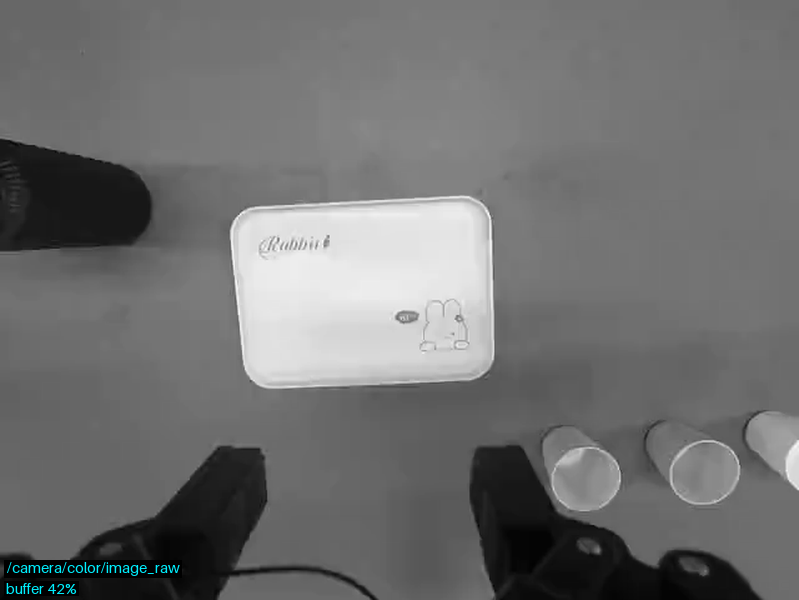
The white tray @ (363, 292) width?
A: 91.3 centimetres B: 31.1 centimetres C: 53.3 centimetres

B

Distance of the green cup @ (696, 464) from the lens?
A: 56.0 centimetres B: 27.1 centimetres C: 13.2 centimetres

A

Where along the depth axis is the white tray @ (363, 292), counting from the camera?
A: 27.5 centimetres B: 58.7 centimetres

B

